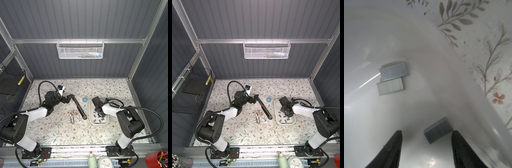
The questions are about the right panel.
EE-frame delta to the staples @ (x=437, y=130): right 0.012 m, then up 0.002 m, then forward 0.005 m
